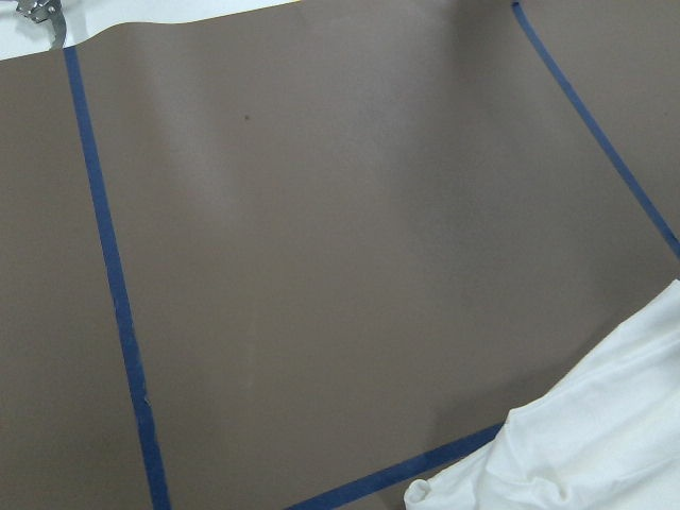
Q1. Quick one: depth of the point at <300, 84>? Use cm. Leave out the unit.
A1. 41.4

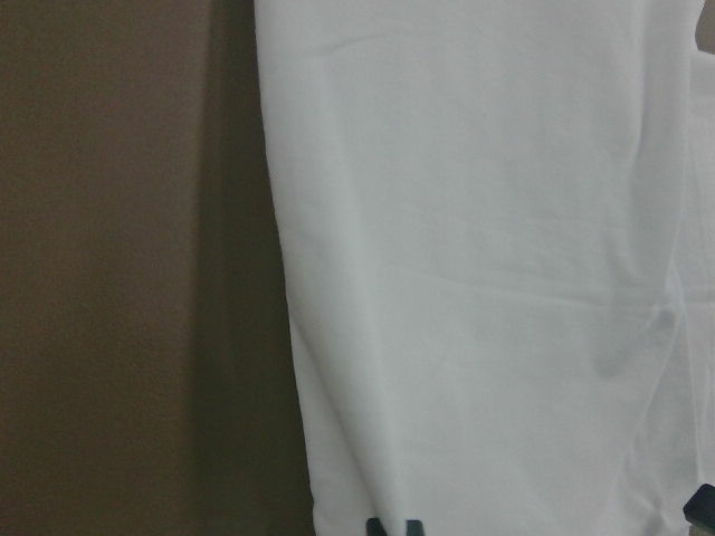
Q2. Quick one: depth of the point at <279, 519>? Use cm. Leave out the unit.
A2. 16.5

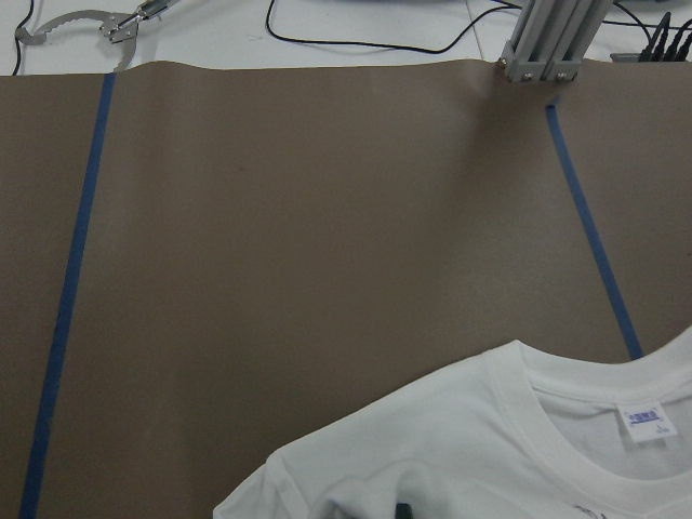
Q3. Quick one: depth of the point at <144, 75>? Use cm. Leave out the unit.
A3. 45.4

